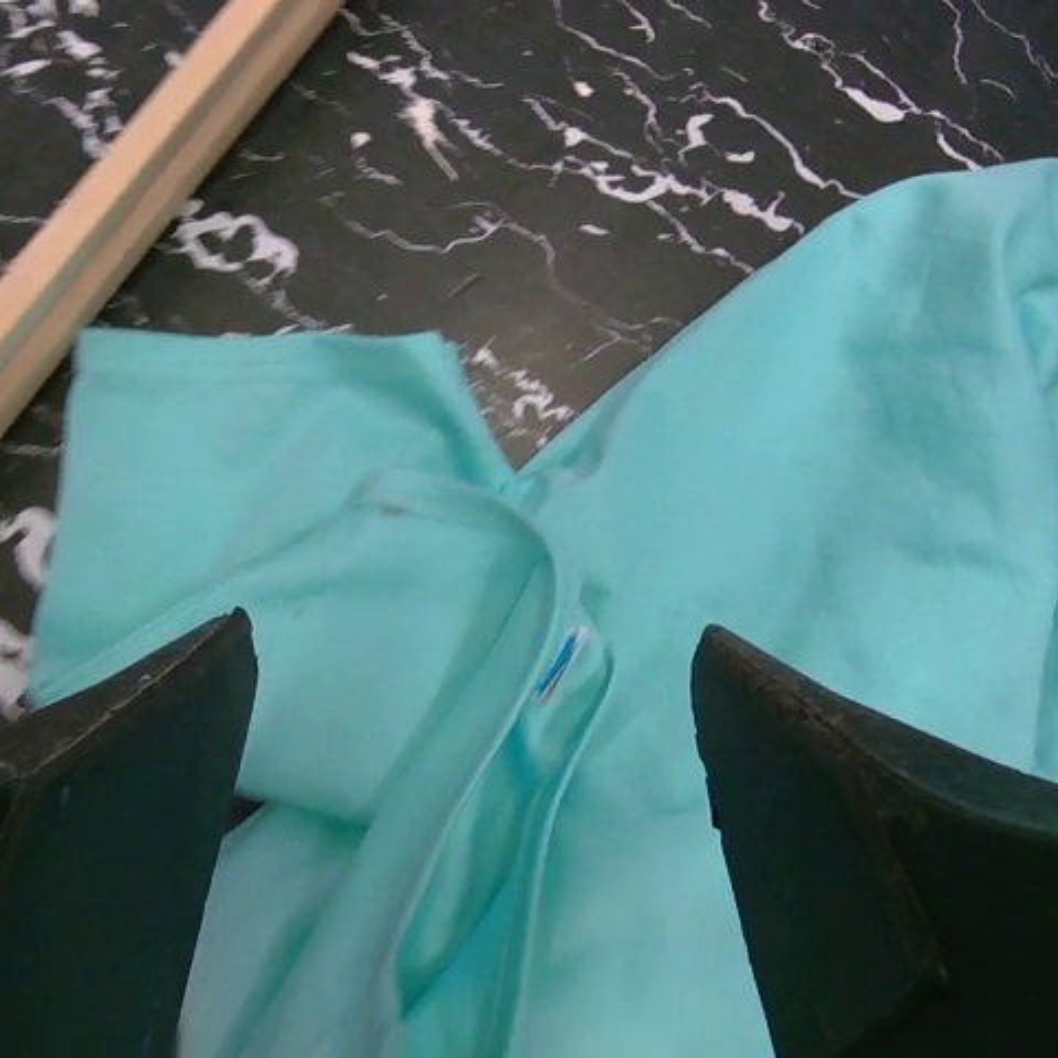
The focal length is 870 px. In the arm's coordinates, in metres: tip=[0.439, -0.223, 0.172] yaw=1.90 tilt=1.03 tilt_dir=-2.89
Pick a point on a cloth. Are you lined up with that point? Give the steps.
Cloth: pixel (907, 463)
Going straight down, the gripper lands at: (426, 655)
Error right in the image ≈ 0.173 m
Error up in the image ≈ 0.070 m
Image right, in the arm's axes = (cos(yaw), sin(yaw)) = (cos(1.90), sin(1.90)) = (-0.323, 0.946)
Image up, in the arm's axes = (-sin(yaw), cos(yaw)) = (-0.946, -0.323)
Move = error right * image right + error up * image up = 0.173 * (-0.323, 0.946) + 0.070 * (-0.946, -0.323) = (-0.122, 0.141) m
Goal = tip + move = (0.439, -0.223) + (-0.122, 0.141) = (0.317, -0.082) m
Distance to move = sqrt((-0.122)^2 + 0.141^2) = 0.186 m
Lined up (within 0.02 m)? 0.186 >= 0.02, so no
